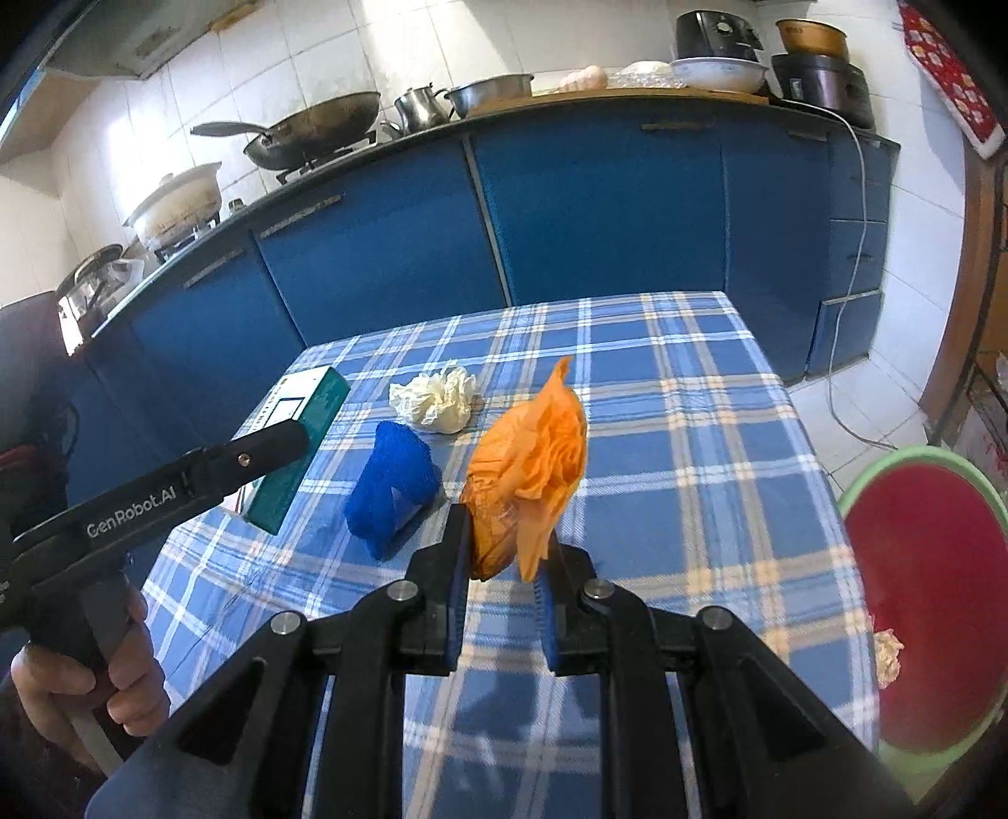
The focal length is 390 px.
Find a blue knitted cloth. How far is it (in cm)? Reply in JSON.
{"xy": [400, 479], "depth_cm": 23.5}
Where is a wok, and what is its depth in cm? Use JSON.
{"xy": [334, 123], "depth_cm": 58.5}
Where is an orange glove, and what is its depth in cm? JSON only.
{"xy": [526, 467], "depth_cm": 8.9}
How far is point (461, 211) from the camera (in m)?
0.588
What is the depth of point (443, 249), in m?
0.622
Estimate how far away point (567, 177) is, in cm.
55.7
